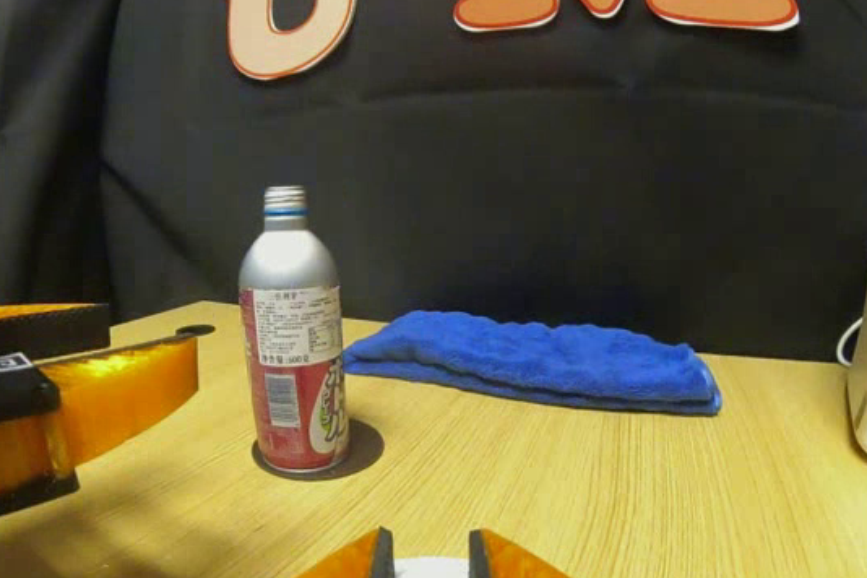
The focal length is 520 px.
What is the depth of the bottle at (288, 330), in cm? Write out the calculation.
Real size ≈ 6.1 cm
Edges: (245, 334), (342, 326)
Apparent size = √((342 - 245)² + (334 - 326)²) = 97 px
Depth = focal length · real size / apparent size = 520 · 6.1 / 97 = 32.7 cm
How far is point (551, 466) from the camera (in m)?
0.343
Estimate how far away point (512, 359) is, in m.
0.489
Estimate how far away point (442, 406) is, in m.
0.452
